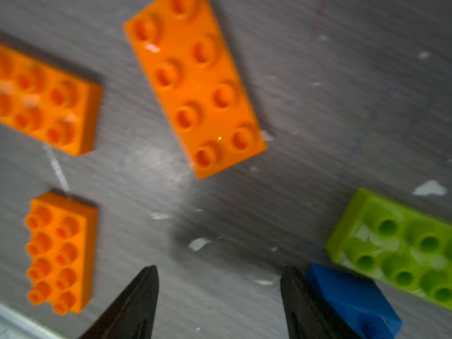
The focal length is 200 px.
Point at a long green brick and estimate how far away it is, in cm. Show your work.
Position in the image: (423, 254)
Endpoints: (411, 294), (440, 220)
Size in pixels = √((440 - 411)² + (294 - 220)²) = 79 px
Actual size ≈ 3.1 cm
Depth = focal length × actual size / size in pixels = 200 × 3.1 / 79 = 7.8 cm
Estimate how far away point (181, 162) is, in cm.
9.3
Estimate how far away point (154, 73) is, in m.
0.074
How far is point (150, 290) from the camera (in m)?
0.082
